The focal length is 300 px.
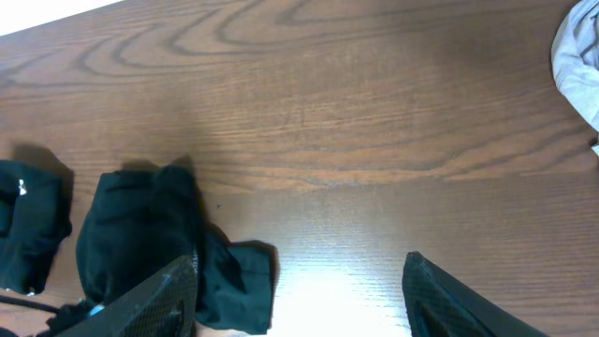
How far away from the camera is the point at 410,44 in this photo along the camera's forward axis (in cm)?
38.1

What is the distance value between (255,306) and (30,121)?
55.9cm

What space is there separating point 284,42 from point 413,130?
0.22 m

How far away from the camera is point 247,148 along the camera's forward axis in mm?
435

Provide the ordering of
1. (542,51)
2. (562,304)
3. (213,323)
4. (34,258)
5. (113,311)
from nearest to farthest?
(113,311) → (562,304) → (542,51) → (213,323) → (34,258)

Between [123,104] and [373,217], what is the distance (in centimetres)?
44.5

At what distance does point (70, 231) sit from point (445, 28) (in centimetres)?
65.5

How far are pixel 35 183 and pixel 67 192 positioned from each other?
0.05 metres

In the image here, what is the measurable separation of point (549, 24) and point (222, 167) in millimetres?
437

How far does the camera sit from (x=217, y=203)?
44.1cm

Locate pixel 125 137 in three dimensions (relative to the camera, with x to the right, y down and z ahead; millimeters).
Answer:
(-284, -50, 502)

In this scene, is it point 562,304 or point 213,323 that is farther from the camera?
point 213,323

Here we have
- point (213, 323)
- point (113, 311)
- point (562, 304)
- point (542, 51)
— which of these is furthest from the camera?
point (213, 323)

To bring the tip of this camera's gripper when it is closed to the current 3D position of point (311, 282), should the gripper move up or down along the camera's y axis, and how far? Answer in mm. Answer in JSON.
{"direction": "down", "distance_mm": 113}

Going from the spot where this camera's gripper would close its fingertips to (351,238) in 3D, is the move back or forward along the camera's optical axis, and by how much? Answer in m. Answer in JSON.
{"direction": "forward", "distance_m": 0.286}

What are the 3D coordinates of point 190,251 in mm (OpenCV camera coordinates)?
(-141, 112, 403)

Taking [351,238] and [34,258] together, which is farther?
[34,258]

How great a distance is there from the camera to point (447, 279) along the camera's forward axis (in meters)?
0.07

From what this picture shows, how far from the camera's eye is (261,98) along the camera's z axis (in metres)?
0.43

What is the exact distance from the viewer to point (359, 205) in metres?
0.38

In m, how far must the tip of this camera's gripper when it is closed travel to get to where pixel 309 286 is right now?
0.32

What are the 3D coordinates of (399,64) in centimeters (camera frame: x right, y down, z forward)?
(13.0, -13.0, 38.3)

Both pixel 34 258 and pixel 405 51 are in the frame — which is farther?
pixel 34 258

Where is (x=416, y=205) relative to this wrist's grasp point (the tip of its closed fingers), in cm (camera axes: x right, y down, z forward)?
(14.3, 1.1, 26.7)

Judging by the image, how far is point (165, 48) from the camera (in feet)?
1.62

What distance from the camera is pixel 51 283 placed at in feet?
1.71

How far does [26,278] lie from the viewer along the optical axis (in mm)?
483
